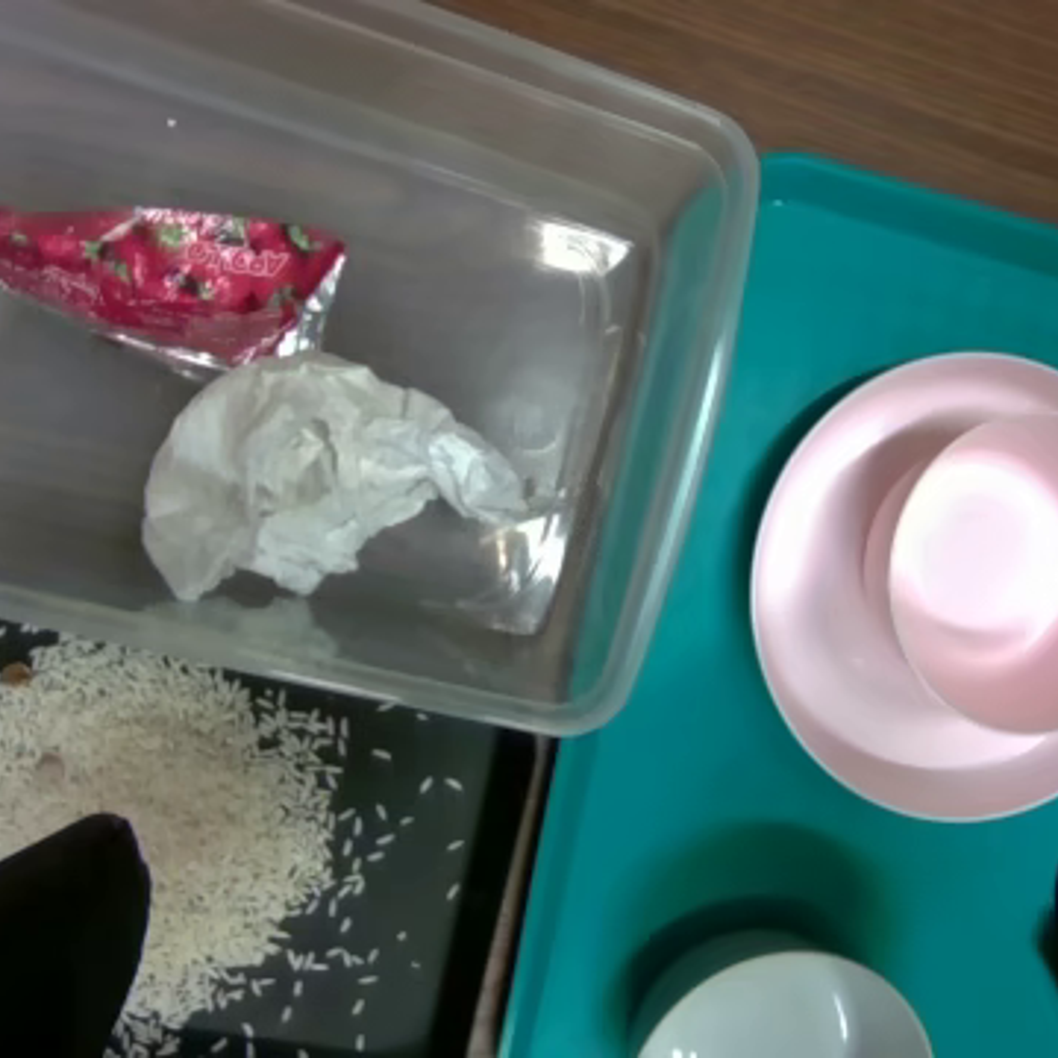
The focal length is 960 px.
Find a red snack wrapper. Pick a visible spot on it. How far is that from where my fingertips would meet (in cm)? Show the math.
Where the fingertips would meet: pixel (598, 869), depth: about 9.5 cm
Red snack wrapper: pixel (201, 283), depth: about 32.6 cm
Forward = object depth - fingertip depth = 32.6 - 9.5 = 23.1 cm
Right of the fingertips: about -13.9 cm
Down from the fingertips: about -11.9 cm
Distance = sqrt(forward^2 + right^2 + down^2) = sqrt(23.1^2 + (-13.9)^2 + (-11.9)^2) = 29.5 cm
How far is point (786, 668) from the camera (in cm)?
37.8
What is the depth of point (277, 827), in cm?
35.6
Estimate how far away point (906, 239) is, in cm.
39.2
